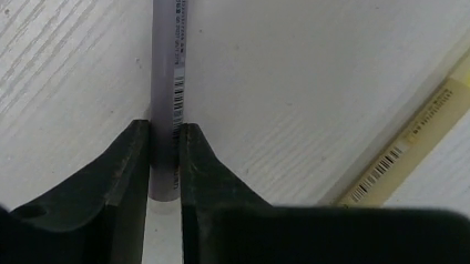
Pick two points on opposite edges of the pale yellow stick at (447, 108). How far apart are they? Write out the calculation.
Real span ≈ 1.2 cm
Endpoints: (432, 94), (460, 119)
Span in the image = sqrt((460 - 432)^2 + (119 - 94)^2) = 38 px
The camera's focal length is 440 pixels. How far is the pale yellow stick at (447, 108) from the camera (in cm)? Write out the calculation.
Depth = focal length * real span / span in the image = 440 * 1.2 / 38 = 13.9 cm
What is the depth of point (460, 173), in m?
0.163
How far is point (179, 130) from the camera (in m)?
0.146
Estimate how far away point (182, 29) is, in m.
0.142
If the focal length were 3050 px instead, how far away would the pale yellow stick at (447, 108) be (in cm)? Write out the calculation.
Depth = focal length * real span / span in the image = 3050 * 1.2 / 38 = 96.3 cm
